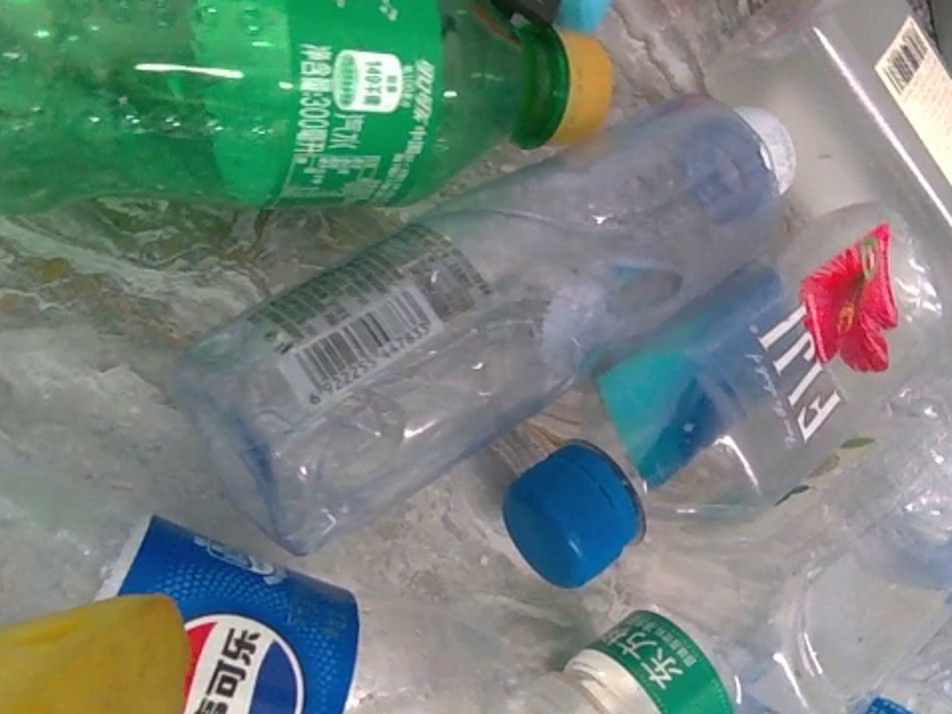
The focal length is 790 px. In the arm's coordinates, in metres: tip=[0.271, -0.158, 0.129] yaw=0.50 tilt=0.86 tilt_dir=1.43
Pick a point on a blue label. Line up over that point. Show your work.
Blue label: pixel (270, 629)
Going straight down, the gripper lands at: (359, 585)
Gap right in the picture ≈ -0.020 m
Gap up in the picture ≈ -0.005 m
Picture right, in the arm's axes = (cos(yaw), sin(yaw)) = (cos(0.50), sin(0.50)) = (0.878, 0.479)
Picture up, in the arm's axes = (-sin(yaw), cos(yaw)) = (-0.479, 0.878)
Move = gap right × picture right + gap up × picture up = -0.020 × (0.878, 0.479) + (-0.005) × (-0.479, 0.878) = (-0.015, -0.014) m
New position = tip + move = (0.271, -0.158) + (-0.015, -0.014) = (0.256, -0.172) m
Distance to move = √((-0.015)² + (-0.014)²) = 0.021 m
Lined up already (within 0.02 m)? 0.021 ≥ 0.02, so no
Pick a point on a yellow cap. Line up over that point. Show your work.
Yellow cap: pixel (589, 62)
Going straight down, the gripper lands at: (359, 585)
Gap right in the picture ≈ 0.051 m
Gap up in the picture ≈ 0.126 m
Picture right, in the arm's axes = (cos(yaw), sin(yaw)) = (cos(0.50), sin(0.50)) = (0.878, 0.479)
Picture up, in the arm's axes = (-sin(yaw), cos(yaw)) = (-0.479, 0.878)
Move = gap right × picture right + gap up × picture up = 0.051 × (0.878, 0.479) + 0.126 × (-0.479, 0.878) = (-0.016, 0.135) m
New position = tip + move = (0.271, -0.158) + (-0.016, 0.135) = (0.255, -0.023) m
Distance to move = √((-0.016)² + 0.135²) = 0.136 m
Lined up already (within 0.02 m)? 0.136 ≥ 0.02, so no
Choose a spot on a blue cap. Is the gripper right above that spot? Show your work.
Blue cap: pixel (573, 511)
Going straight down, the gripper lands at: (359, 585)
Gap right in the picture ≈ 0.049 m
Gap up in the picture ≈ 0.014 m
Picture right, in the arm's axes = (cos(yaw), sin(yaw)) = (cos(0.50), sin(0.50)) = (0.878, 0.479)
Picture up, in the arm's axes = (-sin(yaw), cos(yaw)) = (-0.479, 0.878)
Move = gap right × picture right + gap up × picture up = 0.049 × (0.878, 0.479) + 0.014 × (-0.479, 0.878) = (0.036, 0.036) m
New position = tip + move = (0.271, -0.158) + (0.036, 0.036) = (0.307, -0.122) m
Distance to move = √(0.036² + 0.036²) = 0.051 m
Lined up (within 0.02 m)? 0.051 ≥ 0.02, so no
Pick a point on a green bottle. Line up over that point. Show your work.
Green bottle: pixel (196, 46)
Going straight down, the gripper lands at: (359, 585)
Gap right in the picture ≈ -0.042 m
Gap up in the picture ≈ 0.092 m
Picture right, in the arm's axes = (cos(yaw), sin(yaw)) = (cos(0.50), sin(0.50)) = (0.878, 0.479)
Picture up, in the arm's axes = (-sin(yaw), cos(yaw)) = (-0.479, 0.878)
Move = gap right × picture right + gap up × picture up = -0.042 × (0.878, 0.479) + 0.092 × (-0.479, 0.878) = (-0.081, 0.061) m
New position = tip + move = (0.271, -0.158) + (-0.081, 0.061) = (0.190, -0.097) m
Distance to move = √((-0.081)² + 0.061²) = 0.101 m
Lined up already (within 0.02 m)? 0.101 ≥ 0.02, so no
